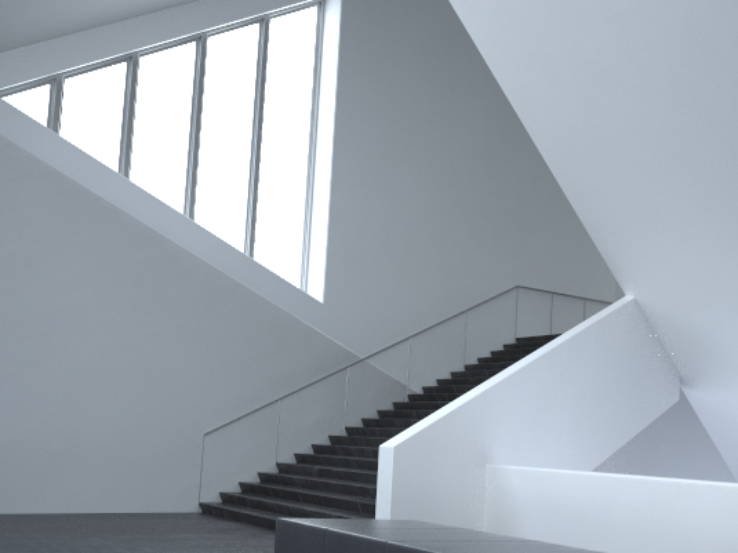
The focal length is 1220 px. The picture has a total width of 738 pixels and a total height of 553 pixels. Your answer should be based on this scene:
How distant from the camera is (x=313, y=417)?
71.7 feet

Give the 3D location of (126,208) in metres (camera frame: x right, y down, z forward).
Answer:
(-3.82, -1.07, 19.65)

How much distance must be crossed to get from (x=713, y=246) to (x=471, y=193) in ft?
32.8

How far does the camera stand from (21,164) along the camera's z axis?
730 inches

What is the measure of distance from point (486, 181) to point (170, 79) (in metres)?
7.25

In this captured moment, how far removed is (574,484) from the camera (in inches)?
540

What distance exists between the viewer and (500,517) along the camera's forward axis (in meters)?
15.1

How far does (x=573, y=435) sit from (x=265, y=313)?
6.44 m

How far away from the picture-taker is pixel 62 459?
1869cm

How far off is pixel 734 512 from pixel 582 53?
560 centimetres

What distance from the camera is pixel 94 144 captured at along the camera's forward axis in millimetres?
20053

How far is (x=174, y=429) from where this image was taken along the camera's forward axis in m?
20.0

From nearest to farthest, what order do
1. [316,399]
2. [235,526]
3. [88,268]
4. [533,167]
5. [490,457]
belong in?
[490,457] → [235,526] → [88,268] → [316,399] → [533,167]

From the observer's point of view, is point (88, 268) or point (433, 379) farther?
point (433, 379)

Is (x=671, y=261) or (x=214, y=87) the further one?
(x=214, y=87)

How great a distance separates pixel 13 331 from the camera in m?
18.3

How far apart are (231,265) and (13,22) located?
5.32 metres

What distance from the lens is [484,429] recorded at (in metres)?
15.5

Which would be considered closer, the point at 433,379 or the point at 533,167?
the point at 433,379

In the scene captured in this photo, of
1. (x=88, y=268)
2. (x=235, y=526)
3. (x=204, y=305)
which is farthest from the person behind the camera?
(x=204, y=305)

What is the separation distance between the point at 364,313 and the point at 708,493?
11721mm

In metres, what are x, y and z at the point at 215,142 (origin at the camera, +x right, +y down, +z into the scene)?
(-2.66, -2.33, 21.59)

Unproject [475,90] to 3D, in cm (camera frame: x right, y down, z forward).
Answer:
(219, -383, 2515)
